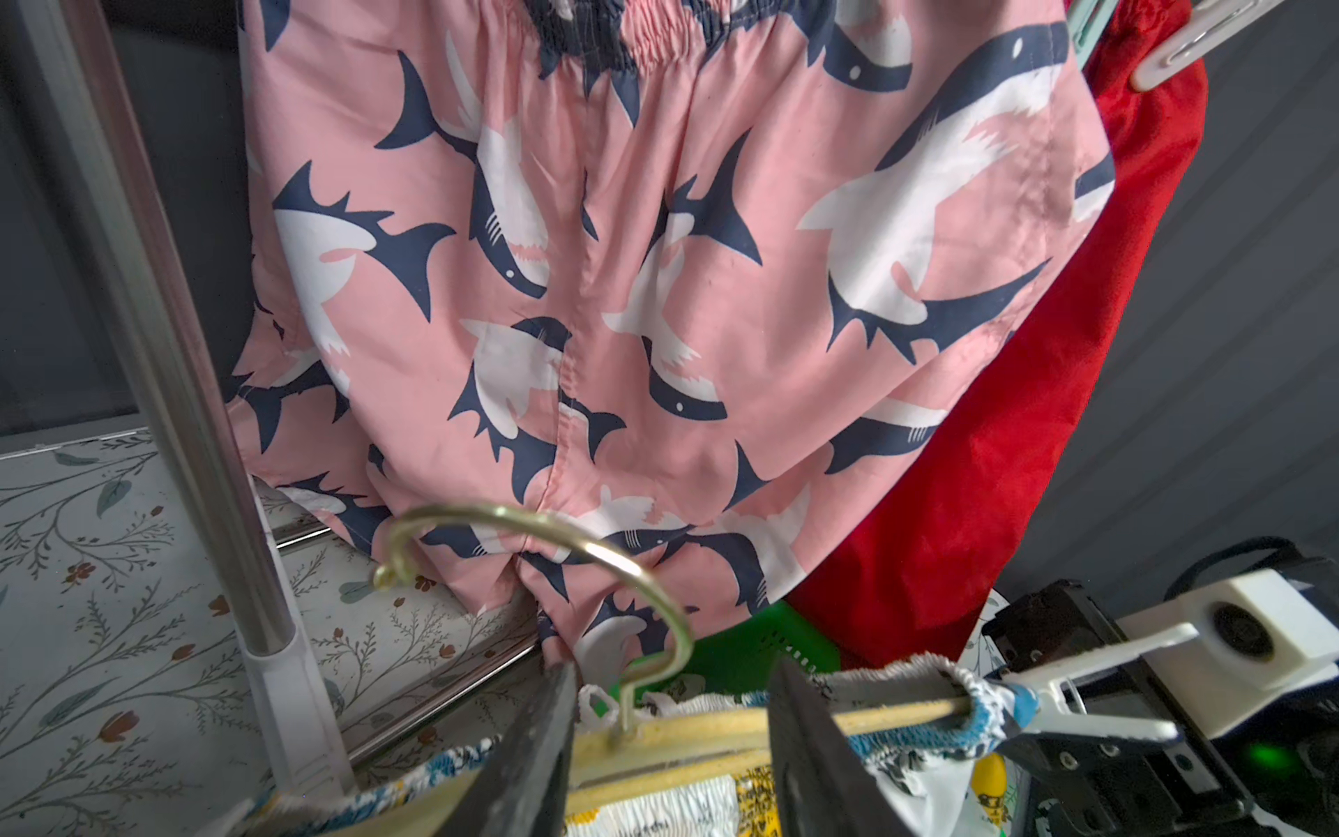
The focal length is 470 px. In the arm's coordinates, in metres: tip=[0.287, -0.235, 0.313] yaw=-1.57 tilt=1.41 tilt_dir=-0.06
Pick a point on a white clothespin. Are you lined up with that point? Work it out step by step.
White clothespin: pixel (1188, 50)
Going straight down, the gripper lands: below the picture
Gap right in the picture ≈ 0.173 m
Gap up in the picture ≈ 0.193 m
Picture right, in the arm's axes = (cos(yaw), sin(yaw)) = (cos(-1.57), sin(-1.57)) = (0.001, -1.000)
Picture up, in the arm's axes = (-sin(yaw), cos(yaw)) = (1.000, 0.001)
Move = gap right * picture right + gap up * picture up = 0.173 * (0.001, -1.000) + 0.193 * (1.000, 0.001) = (0.193, -0.173) m
New position = tip + move = (0.287, -0.235) + (0.193, -0.173) = (0.480, -0.408) m
Length of the move = sqrt(0.193^2 + (-0.173)^2) = 0.259 m
Lined up (within 0.02 m)? 0.259 >= 0.02, so no
